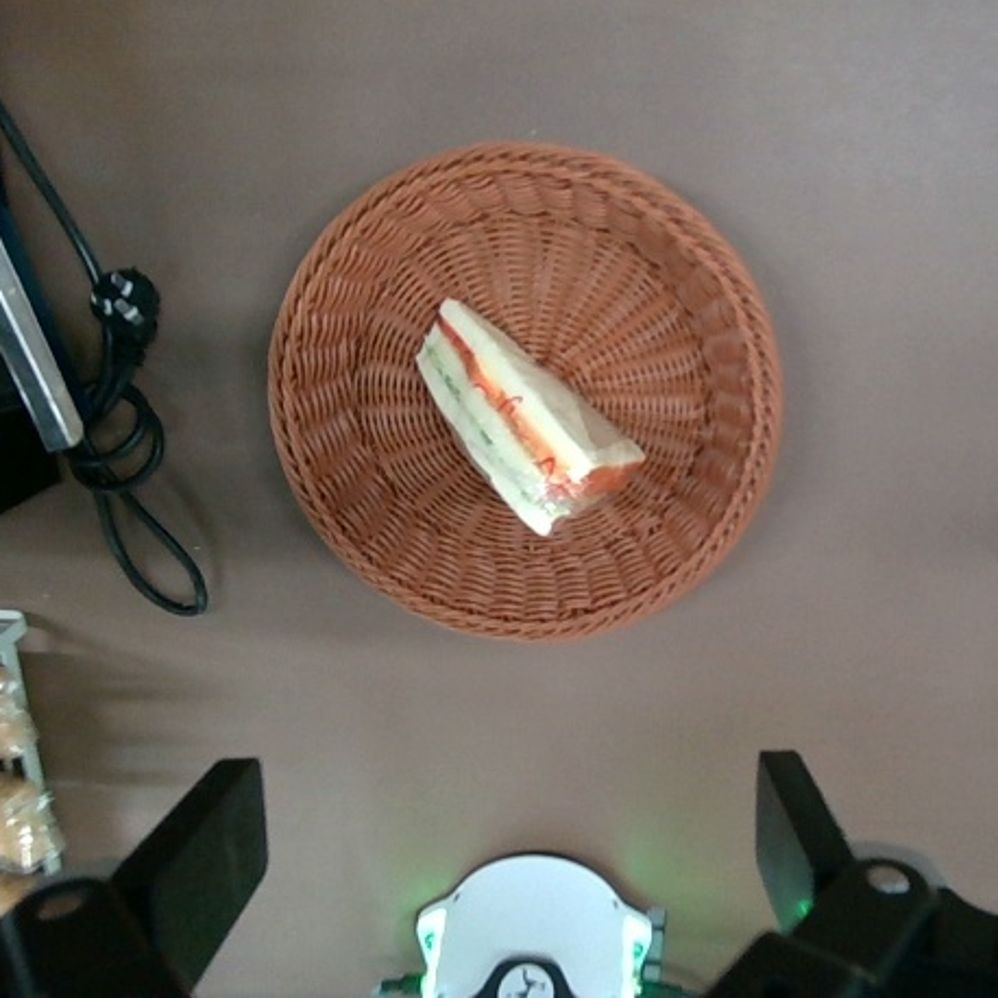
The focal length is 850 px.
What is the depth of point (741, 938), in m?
0.697
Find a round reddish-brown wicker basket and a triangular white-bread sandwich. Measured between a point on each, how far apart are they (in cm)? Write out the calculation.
Round reddish-brown wicker basket: at (567, 247), depth ~ 49.0 cm
Triangular white-bread sandwich: at (534, 436), depth ~ 43.5 cm
Offset across the image ~ 11.4 cm
Depth offset = 49.0 - 43.5 = 5.5 cm
Distance = sqrt(offset across the image**2 + depth offset**2) = sqrt(11.4**2 + 5.5**2) = 12.7 cm
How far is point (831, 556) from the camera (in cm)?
57.6
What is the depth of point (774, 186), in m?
0.492
